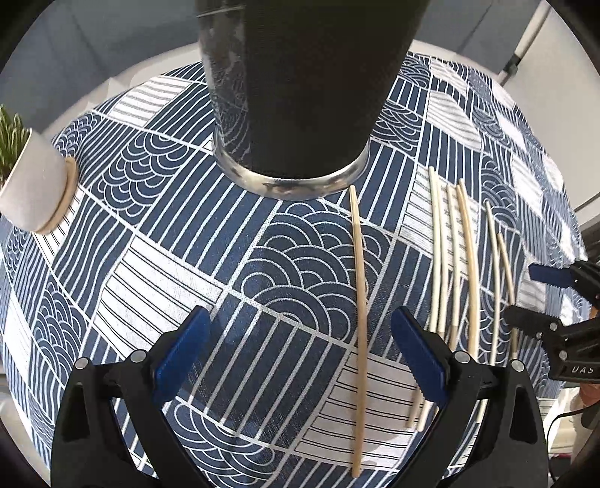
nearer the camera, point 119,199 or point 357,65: point 357,65
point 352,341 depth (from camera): 117 mm
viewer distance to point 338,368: 111 mm
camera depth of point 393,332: 107 mm
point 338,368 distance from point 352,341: 17 mm
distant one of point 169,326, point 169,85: point 169,85
